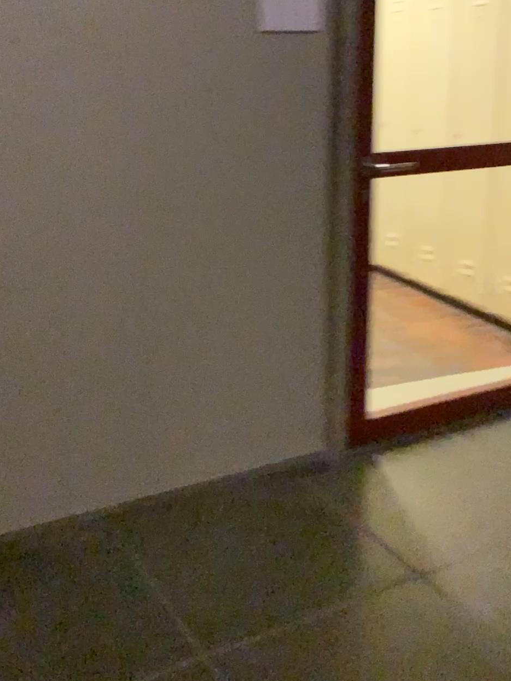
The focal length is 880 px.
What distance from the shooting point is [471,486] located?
9.84 feet

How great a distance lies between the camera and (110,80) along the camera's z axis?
7.88 ft

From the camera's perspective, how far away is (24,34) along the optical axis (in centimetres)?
226

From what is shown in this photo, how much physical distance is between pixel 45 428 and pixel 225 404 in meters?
0.59

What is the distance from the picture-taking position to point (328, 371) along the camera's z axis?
304 centimetres

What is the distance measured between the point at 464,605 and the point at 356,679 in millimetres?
415

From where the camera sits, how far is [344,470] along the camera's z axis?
3.12 metres

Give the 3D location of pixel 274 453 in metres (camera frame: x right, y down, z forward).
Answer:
(0.07, 0.39, 3.05)

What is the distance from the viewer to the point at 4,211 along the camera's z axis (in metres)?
2.38

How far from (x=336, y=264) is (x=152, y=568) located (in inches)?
43.9

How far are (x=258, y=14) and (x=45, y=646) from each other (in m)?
1.83

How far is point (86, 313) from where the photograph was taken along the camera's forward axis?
8.48 feet

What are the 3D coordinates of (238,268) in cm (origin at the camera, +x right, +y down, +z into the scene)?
(-5, -23, 278)

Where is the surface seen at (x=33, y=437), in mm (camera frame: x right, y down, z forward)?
(-652, 280, 2624)

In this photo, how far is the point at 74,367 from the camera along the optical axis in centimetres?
261

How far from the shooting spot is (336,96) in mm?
2722

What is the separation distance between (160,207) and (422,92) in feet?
8.93

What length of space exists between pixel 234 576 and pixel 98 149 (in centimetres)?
126
